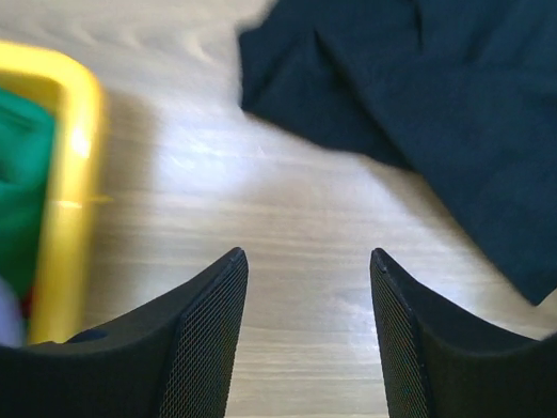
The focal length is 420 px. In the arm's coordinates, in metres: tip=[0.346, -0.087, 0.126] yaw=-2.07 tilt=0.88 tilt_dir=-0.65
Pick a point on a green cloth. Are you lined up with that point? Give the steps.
Green cloth: at (6, 185)
Going straight down, the gripper lands at: (282, 234)
Gap right in the image ~ -0.117 m
Gap up in the image ~ 0.027 m
Image right, in the arm's axes = (cos(yaw), sin(yaw)) = (cos(-2.07), sin(-2.07)) = (-0.479, -0.878)
Image up, in the arm's axes = (-sin(yaw), cos(yaw)) = (0.878, -0.479)
Move = gap right * image right + gap up * image up = -0.117 * (-0.479, -0.878) + 0.027 * (0.878, -0.479) = (0.080, 0.090) m
New position = tip + move = (0.346, -0.087) + (0.080, 0.090) = (0.426, 0.003) m
Length of the move = sqrt(0.080**2 + 0.090**2) = 0.120 m
Lined up (within 0.02 m)? 0.120 >= 0.02, so no
